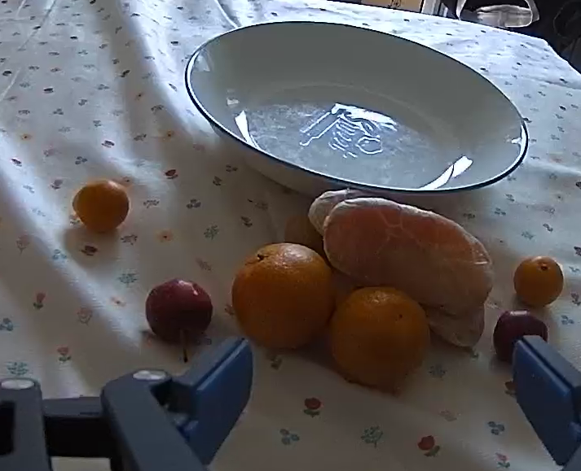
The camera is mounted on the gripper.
**depth from camera for point <332, 407>**
The estimated depth of point <332, 407> from the camera is 22.5 centimeters.

**distance camera point <90, 160>**
Measured from the camera, point <90, 160> is 32.5 centimeters away.

**How far away from the viewer does point <206, 304> sit?**
From the viewpoint of this photo, point <206, 304> is 23.8 centimeters away.

**Point <363, 22> vs point <382, 268>, which is nearer the lens?**
Of point <382, 268> and point <363, 22>, the one nearer the lens is point <382, 268>.

**Point <138, 136> — depth?**
From the look of it, point <138, 136> is 34.8 centimeters from the camera.

**Tell me the distance from the viewpoint to point <444, 407>.**
Point <444, 407> has a depth from the camera of 23.3 centimeters.

**Distance between point <138, 136> and point <332, 407> please**
The actual distance between point <138, 136> and point <332, 407> is close to 20.4 centimeters.

